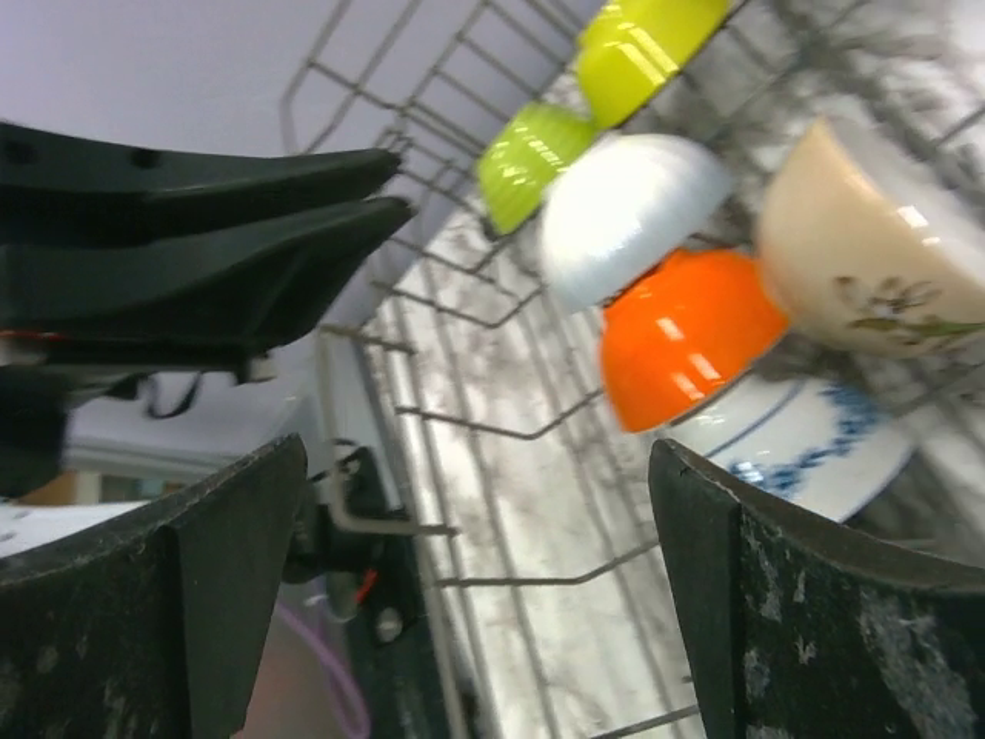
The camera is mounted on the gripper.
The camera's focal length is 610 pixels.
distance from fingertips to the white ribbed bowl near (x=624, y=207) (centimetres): 20.3
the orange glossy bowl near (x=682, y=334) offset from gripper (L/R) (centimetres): 9.2 right
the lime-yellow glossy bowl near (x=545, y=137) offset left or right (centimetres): 4.1 right
